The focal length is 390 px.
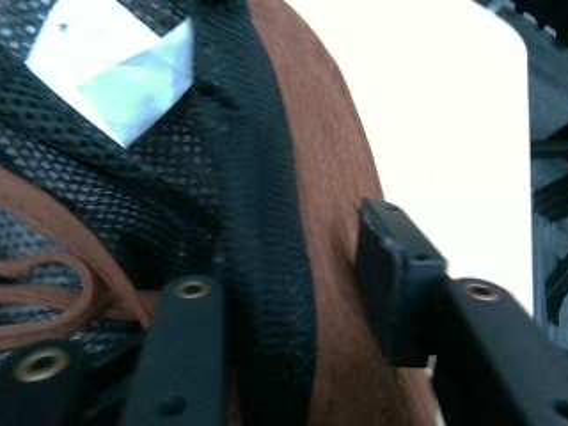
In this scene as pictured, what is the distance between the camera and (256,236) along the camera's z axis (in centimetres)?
8.6

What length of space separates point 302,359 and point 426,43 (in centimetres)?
23.2

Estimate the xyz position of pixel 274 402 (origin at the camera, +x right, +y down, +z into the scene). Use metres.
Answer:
(-0.002, 0.038, 0.078)

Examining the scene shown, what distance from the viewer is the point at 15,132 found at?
0.095 metres

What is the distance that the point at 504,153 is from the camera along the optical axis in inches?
8.78

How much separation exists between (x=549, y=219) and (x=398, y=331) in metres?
1.331

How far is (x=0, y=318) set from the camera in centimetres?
8.5

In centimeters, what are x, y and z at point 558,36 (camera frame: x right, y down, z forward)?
(121.2, -78.1, 172.2)

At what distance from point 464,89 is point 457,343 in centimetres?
21.6

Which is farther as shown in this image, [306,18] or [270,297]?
[306,18]

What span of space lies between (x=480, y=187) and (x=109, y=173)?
181 mm

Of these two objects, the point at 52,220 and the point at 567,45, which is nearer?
the point at 52,220

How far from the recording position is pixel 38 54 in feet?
0.387

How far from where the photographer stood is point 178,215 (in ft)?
0.327

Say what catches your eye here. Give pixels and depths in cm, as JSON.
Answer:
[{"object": "white tag", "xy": [112, 75], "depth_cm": 12.7}]

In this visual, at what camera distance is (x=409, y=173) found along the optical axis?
0.620ft

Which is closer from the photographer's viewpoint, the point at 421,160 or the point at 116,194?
the point at 116,194

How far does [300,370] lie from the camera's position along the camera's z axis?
0.081 meters
